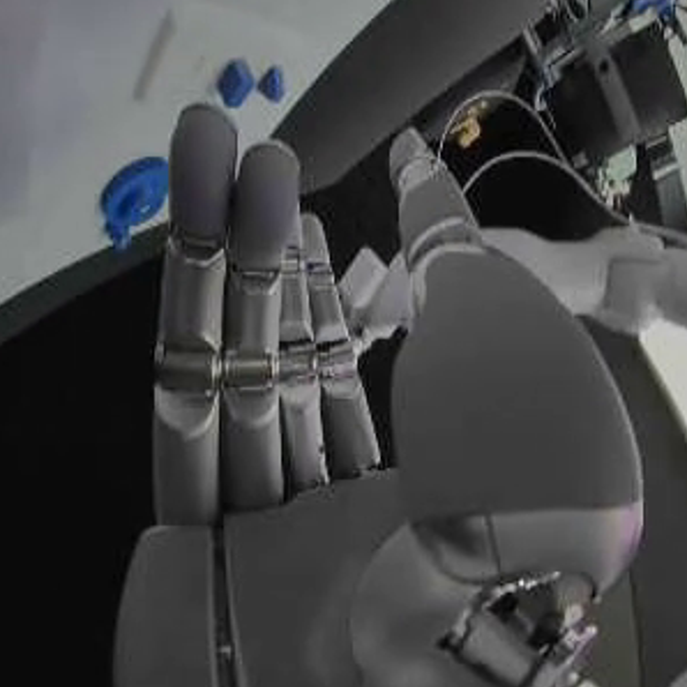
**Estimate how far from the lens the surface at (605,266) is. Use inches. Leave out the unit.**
12

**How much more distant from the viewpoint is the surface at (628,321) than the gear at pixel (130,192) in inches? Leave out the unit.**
4

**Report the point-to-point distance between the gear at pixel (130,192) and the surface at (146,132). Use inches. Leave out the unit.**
2

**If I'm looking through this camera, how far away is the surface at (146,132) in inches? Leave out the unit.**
7

